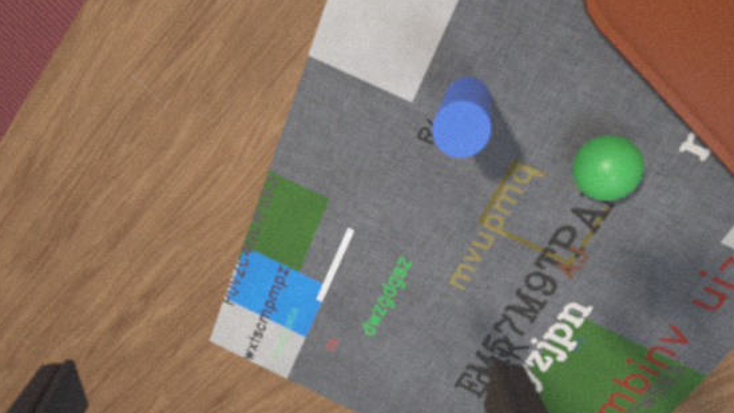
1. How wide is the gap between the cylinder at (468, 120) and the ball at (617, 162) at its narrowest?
0.06 m
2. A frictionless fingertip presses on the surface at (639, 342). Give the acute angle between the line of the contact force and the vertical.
0 deg
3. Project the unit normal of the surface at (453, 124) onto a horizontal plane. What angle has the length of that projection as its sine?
0 deg
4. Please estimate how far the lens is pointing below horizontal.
67 deg
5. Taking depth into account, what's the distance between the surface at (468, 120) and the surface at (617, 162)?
0.10 m
